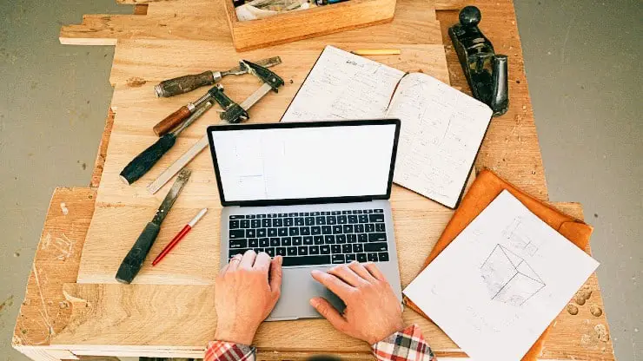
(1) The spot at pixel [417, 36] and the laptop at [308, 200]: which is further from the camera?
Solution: spot at pixel [417, 36]
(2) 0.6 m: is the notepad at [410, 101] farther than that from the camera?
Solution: yep
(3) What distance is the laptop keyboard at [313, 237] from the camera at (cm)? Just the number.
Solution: 115.2
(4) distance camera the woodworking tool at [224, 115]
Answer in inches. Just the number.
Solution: 48.9
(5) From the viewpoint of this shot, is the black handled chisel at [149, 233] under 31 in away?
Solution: nope
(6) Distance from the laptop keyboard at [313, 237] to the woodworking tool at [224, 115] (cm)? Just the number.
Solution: 28.4
